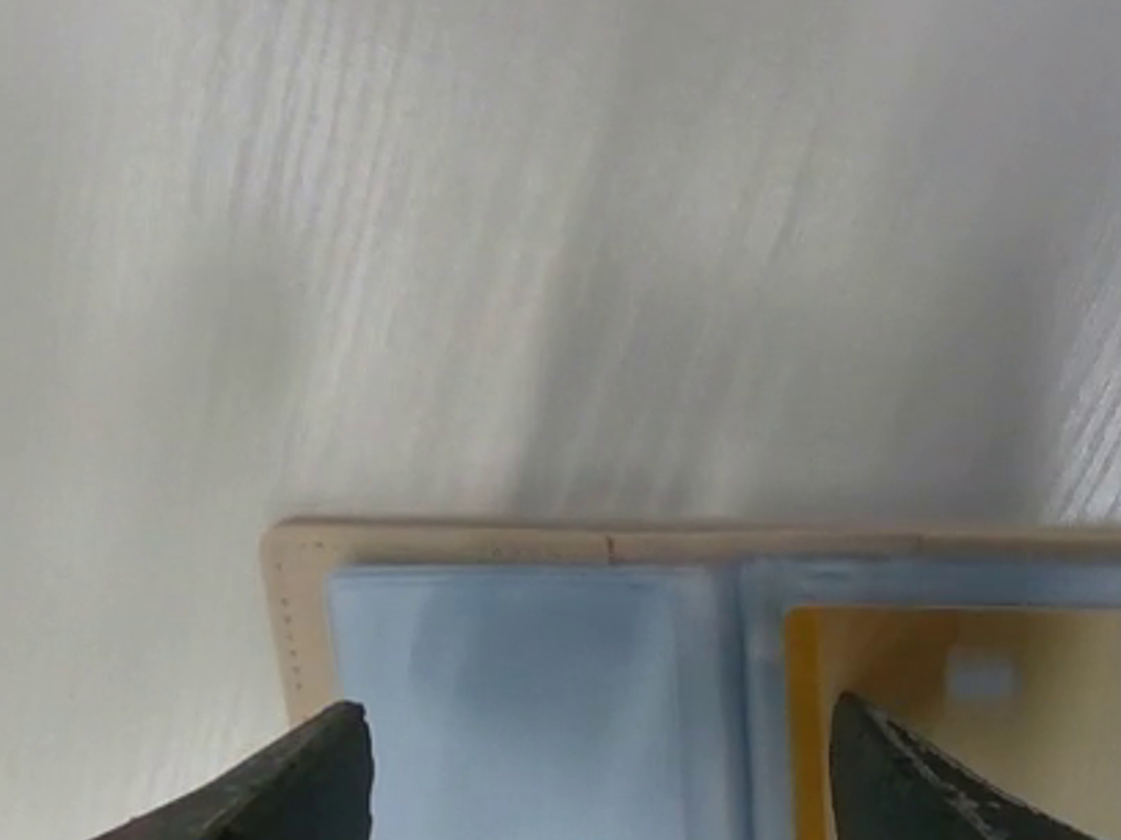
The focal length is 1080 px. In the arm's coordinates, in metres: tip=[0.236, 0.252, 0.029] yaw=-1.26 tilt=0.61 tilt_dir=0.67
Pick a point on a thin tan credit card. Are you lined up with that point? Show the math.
Thin tan credit card: pixel (1081, 709)
Spot straight below the gripper: (623, 694)
Gap right in the picture ≈ 0.063 m
Gap up in the picture ≈ 0.004 m
Picture right, in the arm's axes = (cos(yaw), sin(yaw)) = (cos(-1.26), sin(-1.26)) = (0.306, -0.952)
Picture up, in the arm's axes = (-sin(yaw), cos(yaw)) = (0.952, 0.306)
Move = gap right × picture right + gap up × picture up = 0.063 × (0.306, -0.952) + 0.004 × (0.952, 0.306) = (0.023, -0.059) m
Goal = tip + move = (0.236, 0.252) + (0.023, -0.059) = (0.259, 0.193) m
Distance to move = √(0.023² + (-0.059)²) = 0.063 m
Lined up (within 0.02 m)? 0.063 ≥ 0.02, so no
